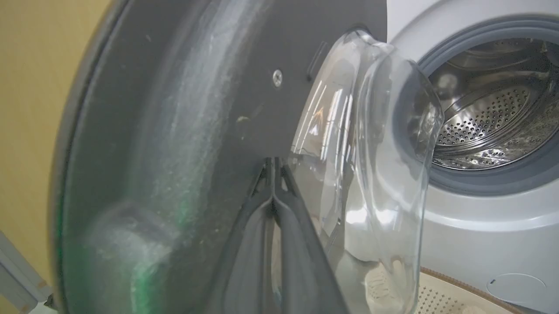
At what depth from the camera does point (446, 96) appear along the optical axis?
2.238ft

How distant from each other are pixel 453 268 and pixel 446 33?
558mm

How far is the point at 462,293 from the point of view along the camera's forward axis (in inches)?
17.04

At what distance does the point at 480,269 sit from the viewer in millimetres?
492

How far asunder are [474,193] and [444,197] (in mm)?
57

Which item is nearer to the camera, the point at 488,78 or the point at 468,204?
the point at 468,204

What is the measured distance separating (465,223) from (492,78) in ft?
1.49

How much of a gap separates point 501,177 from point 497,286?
1.005 feet

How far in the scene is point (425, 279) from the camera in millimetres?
471

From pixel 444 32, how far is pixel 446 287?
0.53m

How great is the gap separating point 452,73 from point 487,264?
54.7 cm

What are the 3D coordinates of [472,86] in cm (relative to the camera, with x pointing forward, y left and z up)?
(63.6, -61.1, 20.2)

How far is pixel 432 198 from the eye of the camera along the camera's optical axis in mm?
489

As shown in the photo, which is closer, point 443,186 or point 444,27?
point 444,27

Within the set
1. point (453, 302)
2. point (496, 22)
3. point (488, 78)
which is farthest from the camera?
point (488, 78)

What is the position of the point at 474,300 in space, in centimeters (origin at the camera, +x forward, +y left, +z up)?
(41.9, -42.0, -31.9)

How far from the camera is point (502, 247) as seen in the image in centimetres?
44.5

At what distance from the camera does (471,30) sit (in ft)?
1.11

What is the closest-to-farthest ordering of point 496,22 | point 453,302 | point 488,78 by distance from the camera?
point 496,22, point 453,302, point 488,78

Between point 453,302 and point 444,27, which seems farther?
point 453,302

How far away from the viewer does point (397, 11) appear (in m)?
0.36

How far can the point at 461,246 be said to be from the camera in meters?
0.49

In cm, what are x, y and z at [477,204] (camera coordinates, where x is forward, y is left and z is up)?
(44.9, -44.3, -11.8)
